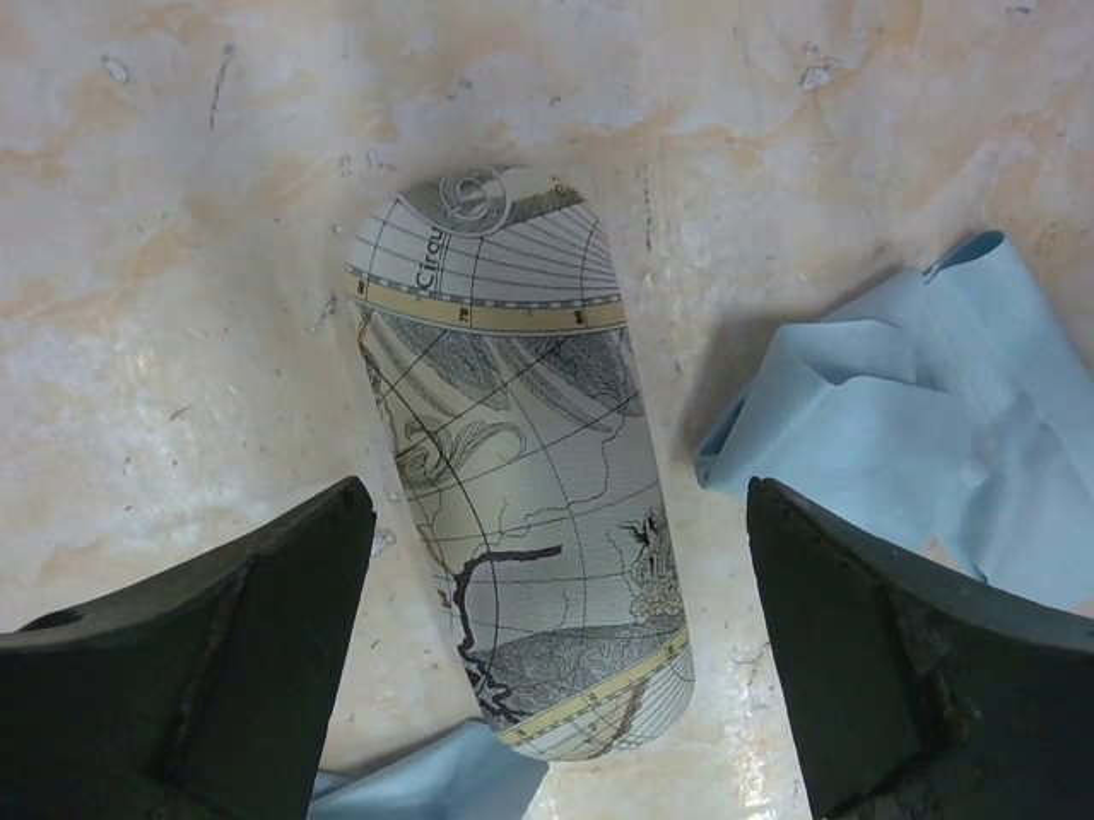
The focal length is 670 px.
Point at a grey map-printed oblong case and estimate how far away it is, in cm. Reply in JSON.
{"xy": [496, 340], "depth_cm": 14.0}
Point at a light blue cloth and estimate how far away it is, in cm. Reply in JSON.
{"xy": [929, 410], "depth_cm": 18.4}
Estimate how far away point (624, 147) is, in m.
0.17
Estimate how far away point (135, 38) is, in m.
0.15
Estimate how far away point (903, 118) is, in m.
0.18
